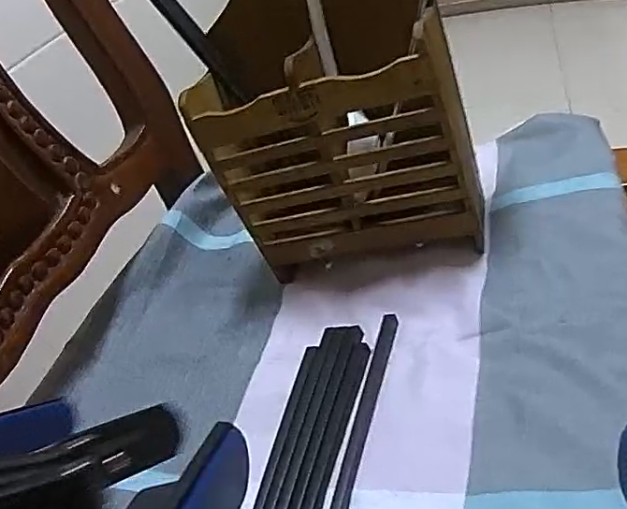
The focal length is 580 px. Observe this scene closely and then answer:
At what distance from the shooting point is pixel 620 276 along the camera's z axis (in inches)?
10.28

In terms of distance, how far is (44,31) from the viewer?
0.855m

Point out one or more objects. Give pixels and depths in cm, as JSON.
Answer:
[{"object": "cloth", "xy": [540, 418], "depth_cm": 22.3}]

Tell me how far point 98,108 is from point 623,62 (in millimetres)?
1348

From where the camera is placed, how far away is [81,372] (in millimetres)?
383

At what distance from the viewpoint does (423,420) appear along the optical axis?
0.829 feet

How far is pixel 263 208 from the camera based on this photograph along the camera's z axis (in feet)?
1.140

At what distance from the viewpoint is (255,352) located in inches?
13.44

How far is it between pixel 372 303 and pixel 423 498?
131 millimetres

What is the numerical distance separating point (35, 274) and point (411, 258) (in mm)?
244

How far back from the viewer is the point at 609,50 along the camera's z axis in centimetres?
147.4

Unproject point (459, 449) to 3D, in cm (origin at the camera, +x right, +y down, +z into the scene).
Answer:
(6.0, 8.4, 23.2)

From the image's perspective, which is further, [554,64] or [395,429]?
[554,64]

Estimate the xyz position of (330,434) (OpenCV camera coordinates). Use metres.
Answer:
(0.006, 0.086, 0.268)

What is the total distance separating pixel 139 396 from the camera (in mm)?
352

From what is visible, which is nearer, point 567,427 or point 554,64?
point 567,427

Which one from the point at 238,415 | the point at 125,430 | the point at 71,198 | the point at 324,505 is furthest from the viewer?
the point at 71,198

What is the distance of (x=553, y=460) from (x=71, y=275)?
0.317 m
